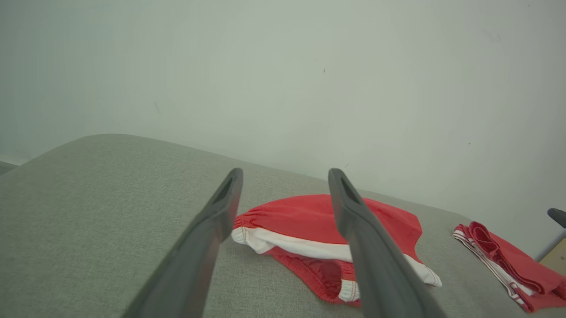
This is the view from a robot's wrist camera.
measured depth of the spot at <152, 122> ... 57.4 cm.
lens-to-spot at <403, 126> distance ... 63.2 cm.
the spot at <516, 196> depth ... 77.9 cm.
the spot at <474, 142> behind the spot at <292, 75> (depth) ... 12.1 cm.
